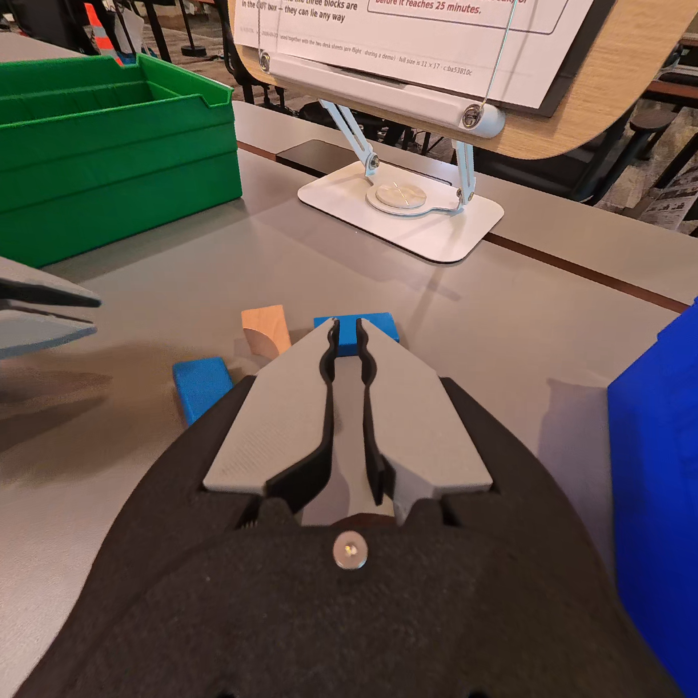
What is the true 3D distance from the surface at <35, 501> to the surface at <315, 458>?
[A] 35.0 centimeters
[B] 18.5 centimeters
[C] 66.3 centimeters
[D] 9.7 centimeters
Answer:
B
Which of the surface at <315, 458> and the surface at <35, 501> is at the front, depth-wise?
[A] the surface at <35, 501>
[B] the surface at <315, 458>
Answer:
B
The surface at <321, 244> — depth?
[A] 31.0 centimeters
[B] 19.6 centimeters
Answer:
A
